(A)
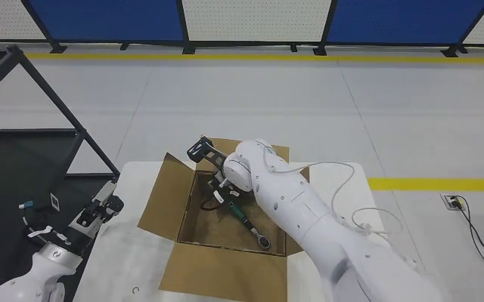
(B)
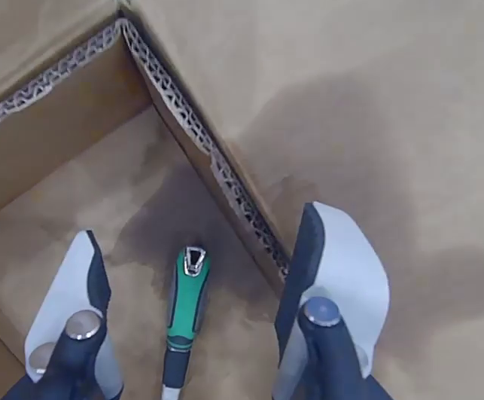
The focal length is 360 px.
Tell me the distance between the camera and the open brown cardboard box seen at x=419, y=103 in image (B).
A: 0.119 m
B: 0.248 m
A
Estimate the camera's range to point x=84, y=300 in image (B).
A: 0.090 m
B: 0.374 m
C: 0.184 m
A
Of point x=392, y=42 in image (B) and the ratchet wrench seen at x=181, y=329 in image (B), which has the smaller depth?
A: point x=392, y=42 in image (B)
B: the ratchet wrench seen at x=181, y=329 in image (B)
A
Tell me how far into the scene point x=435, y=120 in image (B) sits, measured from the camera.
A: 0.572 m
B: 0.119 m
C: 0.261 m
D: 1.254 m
B
